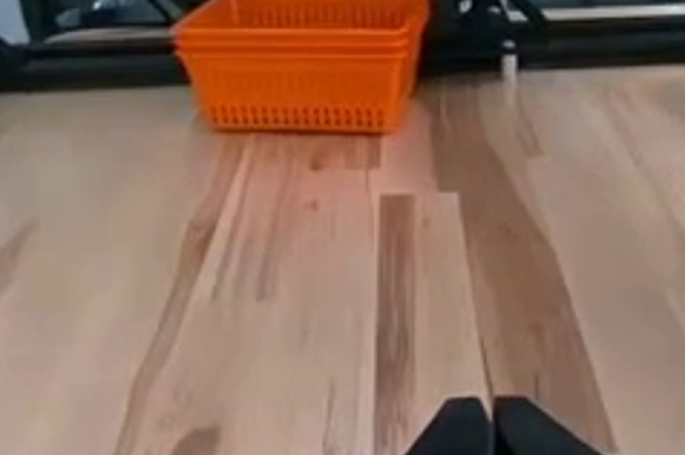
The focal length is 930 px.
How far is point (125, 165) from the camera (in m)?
0.588
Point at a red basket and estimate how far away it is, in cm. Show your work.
Position in the image: (303, 56)
Edges: (185, 60), (415, 60)
Apparent size = 415 - 185 = 230 px
Real size ≈ 15.0 cm
Depth = focal length × real size / apparent size = 930 × 15.0 / 230 = 60.7 cm
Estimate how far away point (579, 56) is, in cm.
72.9
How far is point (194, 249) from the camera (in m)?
0.484
